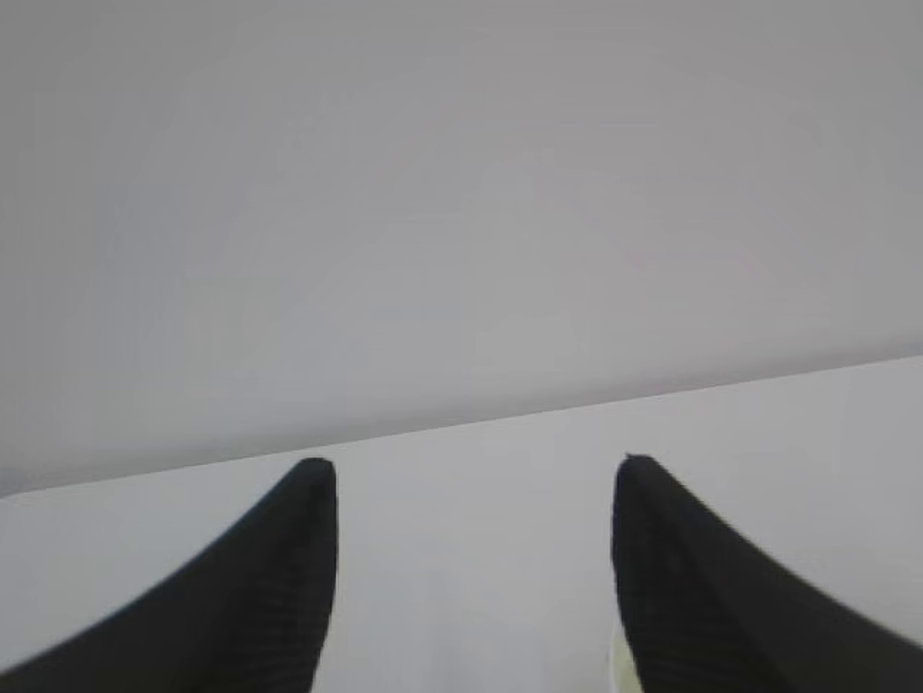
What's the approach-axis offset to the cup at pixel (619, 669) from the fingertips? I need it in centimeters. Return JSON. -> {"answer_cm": 9.8}
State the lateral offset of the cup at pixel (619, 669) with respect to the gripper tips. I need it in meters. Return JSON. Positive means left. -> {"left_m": -0.055}
